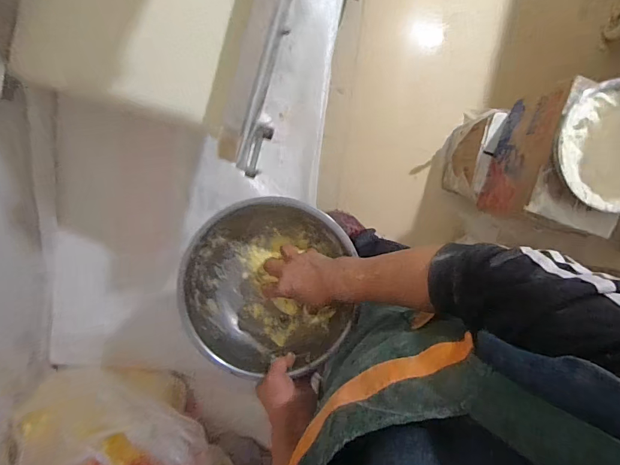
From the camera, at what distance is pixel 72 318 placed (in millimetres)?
869

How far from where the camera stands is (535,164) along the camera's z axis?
82.7 centimetres

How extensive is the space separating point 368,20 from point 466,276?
3.428 feet

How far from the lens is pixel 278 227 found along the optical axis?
2.035 feet

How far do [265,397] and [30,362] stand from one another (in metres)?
0.62

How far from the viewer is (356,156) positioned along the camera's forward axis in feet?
4.01

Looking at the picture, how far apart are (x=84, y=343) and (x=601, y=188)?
46.70 inches

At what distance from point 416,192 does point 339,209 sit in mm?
266

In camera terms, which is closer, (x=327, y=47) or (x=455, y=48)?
(x=327, y=47)

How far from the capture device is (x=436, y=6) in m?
1.17

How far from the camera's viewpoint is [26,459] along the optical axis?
2.368 ft

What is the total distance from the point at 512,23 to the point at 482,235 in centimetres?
71.1

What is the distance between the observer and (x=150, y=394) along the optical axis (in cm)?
77.2

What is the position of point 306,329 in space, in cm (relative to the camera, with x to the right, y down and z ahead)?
(-0.5, 15.8, 61.6)

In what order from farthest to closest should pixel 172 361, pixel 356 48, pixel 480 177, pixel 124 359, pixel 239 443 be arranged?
pixel 356 48 > pixel 480 177 > pixel 239 443 > pixel 172 361 > pixel 124 359

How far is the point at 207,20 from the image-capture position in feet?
1.73

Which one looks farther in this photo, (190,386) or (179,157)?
(190,386)

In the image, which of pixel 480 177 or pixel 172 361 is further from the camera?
pixel 480 177

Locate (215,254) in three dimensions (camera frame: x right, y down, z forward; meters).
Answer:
(-0.147, 0.034, 0.600)

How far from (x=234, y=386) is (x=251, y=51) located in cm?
75.0

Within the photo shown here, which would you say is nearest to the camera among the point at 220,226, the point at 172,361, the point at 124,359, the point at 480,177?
the point at 220,226

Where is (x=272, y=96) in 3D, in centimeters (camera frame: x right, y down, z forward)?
(-7.4, -27.3, 76.0)

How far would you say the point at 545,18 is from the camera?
1.19m
